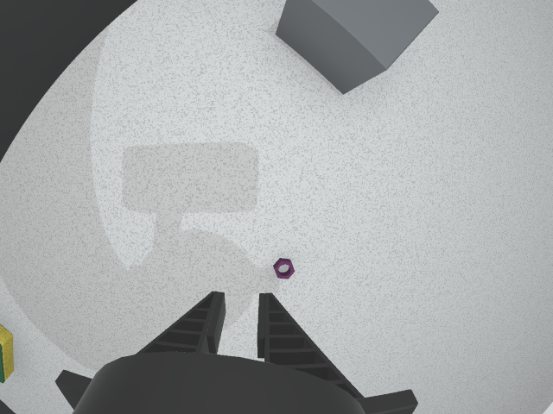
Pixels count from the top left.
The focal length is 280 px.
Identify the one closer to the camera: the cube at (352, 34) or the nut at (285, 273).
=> the cube
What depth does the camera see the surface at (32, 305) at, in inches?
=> 6.7 in
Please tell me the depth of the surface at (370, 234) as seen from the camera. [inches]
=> 7.8 in
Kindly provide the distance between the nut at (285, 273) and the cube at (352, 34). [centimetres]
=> 15.5 cm
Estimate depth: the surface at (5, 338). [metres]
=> 0.159 m
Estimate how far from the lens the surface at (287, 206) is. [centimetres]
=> 18.6 cm
